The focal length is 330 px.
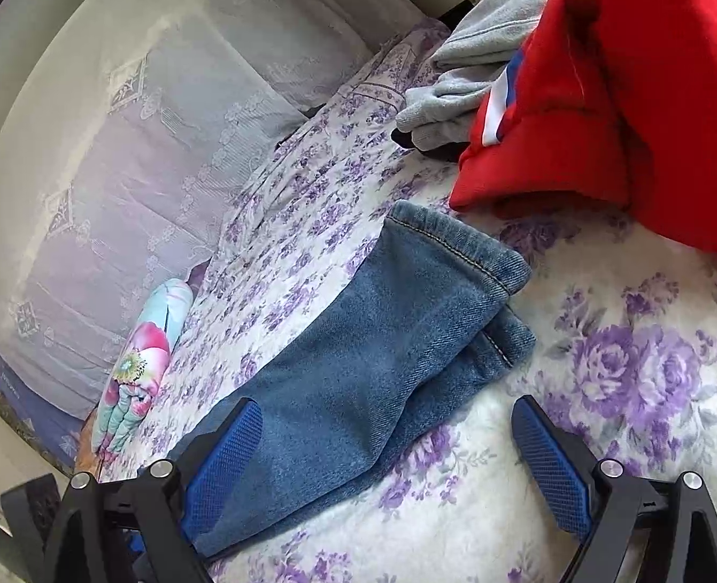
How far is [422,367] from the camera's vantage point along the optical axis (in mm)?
120

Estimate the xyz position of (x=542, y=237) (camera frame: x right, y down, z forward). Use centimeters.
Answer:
(8.5, -2.6, 13.6)

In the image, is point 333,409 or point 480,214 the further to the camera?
point 480,214

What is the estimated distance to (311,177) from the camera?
25.79 inches

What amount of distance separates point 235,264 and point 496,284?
719 mm

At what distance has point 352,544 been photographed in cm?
10.2

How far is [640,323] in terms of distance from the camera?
7.5 centimetres

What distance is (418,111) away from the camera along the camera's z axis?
26.0 centimetres

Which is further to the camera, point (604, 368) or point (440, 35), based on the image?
point (440, 35)

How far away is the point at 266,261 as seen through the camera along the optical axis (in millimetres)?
557

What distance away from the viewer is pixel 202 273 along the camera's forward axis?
0.90 metres

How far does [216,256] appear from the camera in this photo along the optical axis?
2.699 feet

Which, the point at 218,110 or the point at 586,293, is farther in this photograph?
the point at 218,110

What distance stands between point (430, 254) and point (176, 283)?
0.91 metres

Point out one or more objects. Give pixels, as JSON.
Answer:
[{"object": "red garment", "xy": [654, 78]}, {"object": "lace-covered headboard", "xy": [119, 185]}]

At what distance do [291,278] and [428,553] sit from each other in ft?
1.12

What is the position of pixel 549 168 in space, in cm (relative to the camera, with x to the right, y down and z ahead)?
(7.7, -5.2, 11.3)
